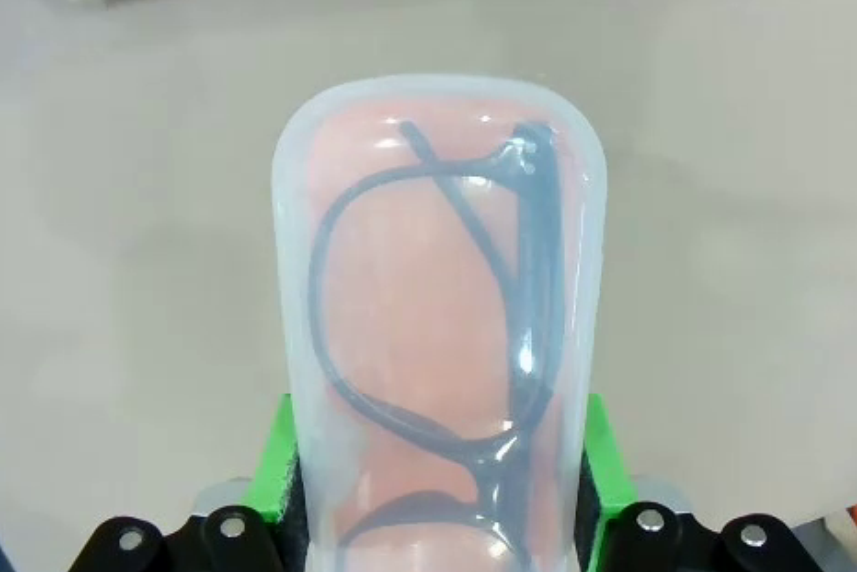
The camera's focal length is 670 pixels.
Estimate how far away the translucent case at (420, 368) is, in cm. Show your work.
Physical size ≈ 5.6 cm
Edge pixels: (290, 370), (591, 366)
Size in pixels = √((591 - 290)² + (370 - 366)²) = 301 px
Depth = focal length · physical size / size in pixels = 670 · 5.6 / 301 = 12.5 cm
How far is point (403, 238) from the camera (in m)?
0.12
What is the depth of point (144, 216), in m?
0.28
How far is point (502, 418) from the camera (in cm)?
12.2
